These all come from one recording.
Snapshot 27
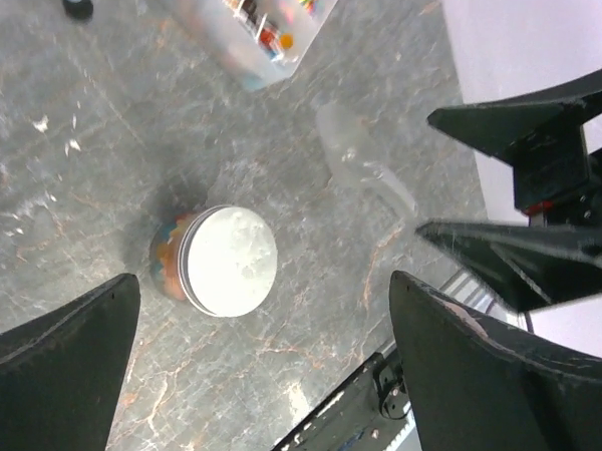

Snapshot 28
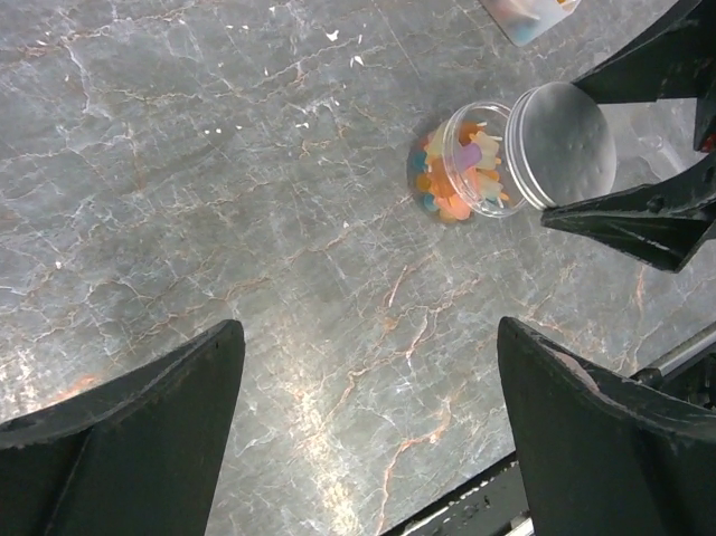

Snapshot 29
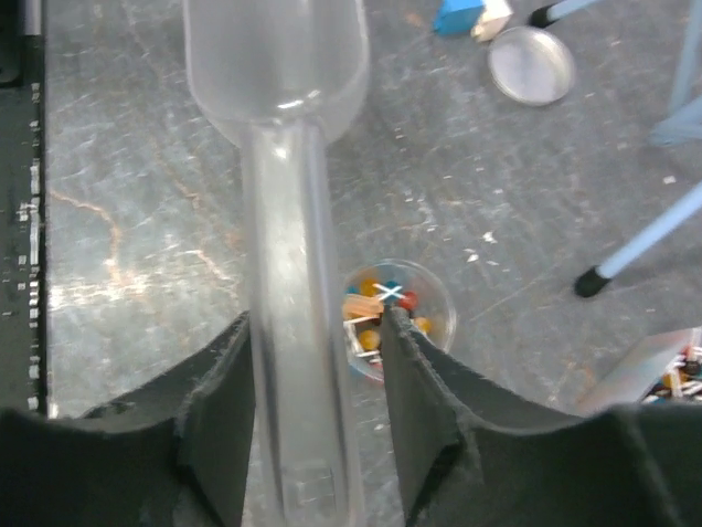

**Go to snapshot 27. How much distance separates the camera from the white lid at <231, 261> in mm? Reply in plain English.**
317 mm or so.

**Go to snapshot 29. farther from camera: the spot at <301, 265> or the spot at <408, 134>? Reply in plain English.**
Probably the spot at <408, 134>.

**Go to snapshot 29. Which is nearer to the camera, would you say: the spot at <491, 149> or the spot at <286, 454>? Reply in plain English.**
The spot at <286, 454> sits closer.

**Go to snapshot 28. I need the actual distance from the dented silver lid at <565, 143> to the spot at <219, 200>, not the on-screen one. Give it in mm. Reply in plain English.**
The distance is about 215 mm.

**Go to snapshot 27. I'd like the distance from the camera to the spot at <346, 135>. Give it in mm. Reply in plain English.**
I'd estimate 508 mm.

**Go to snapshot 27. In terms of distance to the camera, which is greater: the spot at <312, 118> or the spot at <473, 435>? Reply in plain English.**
Looks like the spot at <312, 118>.

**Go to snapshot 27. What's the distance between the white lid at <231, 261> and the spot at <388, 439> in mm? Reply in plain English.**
Around 370 mm, point to point.

